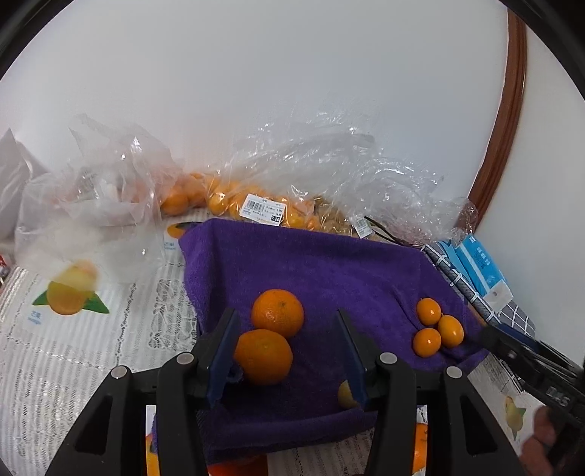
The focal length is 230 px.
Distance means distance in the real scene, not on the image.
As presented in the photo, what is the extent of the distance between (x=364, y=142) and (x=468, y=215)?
395mm

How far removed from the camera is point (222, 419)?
0.090 meters

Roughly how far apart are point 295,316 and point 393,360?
109mm

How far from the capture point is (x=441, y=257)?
321 millimetres

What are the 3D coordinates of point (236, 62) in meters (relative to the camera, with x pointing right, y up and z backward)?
(-0.085, 0.280, -0.284)

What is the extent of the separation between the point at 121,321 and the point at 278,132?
1.130 feet

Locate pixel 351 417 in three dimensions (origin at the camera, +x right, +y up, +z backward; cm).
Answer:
(3.6, -10.6, -10.5)

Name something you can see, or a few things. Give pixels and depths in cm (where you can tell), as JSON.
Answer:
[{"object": "purple towel", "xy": [328, 264], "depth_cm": 28.9}, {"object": "worktop", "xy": [81, 351]}]

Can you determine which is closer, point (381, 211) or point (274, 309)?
point (274, 309)

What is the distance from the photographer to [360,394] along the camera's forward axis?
66mm

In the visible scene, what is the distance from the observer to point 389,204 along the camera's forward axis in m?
0.441

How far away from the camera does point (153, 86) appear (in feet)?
0.862

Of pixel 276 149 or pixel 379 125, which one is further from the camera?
pixel 379 125

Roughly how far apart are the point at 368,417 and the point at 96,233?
0.319 meters

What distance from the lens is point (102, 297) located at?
5.88 inches

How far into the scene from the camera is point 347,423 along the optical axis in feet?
0.339

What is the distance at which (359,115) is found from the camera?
383 millimetres

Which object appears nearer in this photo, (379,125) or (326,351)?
(326,351)
